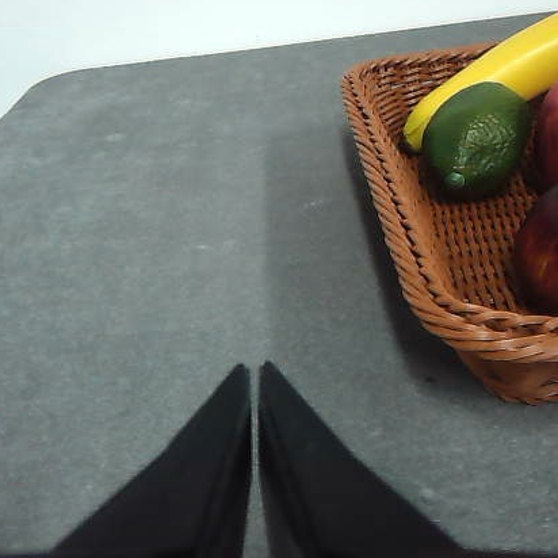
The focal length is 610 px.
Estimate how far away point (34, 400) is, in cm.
28.6
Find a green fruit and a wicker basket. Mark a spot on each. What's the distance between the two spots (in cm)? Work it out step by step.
Green fruit: pixel (476, 137), depth ≈ 33.2 cm
Wicker basket: pixel (451, 247), depth ≈ 32.6 cm
Offset across the image ≈ 6.1 cm
Depth offset = 33.2 - 32.6 = 0.6 cm
Total distance = √(offset across the image² + depth offset²) = √(6.1² + 0.6²) = 6.1 cm
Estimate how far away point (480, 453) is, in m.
0.235
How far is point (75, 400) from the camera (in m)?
0.283
